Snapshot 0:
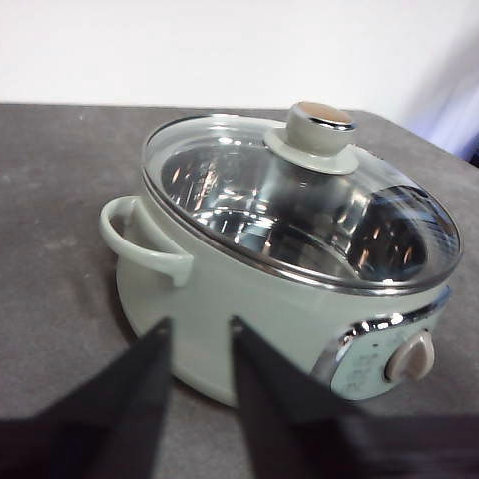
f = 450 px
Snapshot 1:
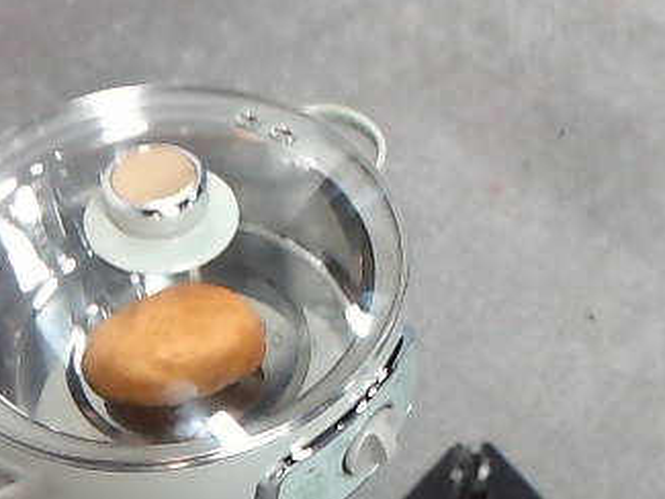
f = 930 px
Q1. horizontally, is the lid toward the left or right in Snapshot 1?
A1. left

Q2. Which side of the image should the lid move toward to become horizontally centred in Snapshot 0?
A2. left

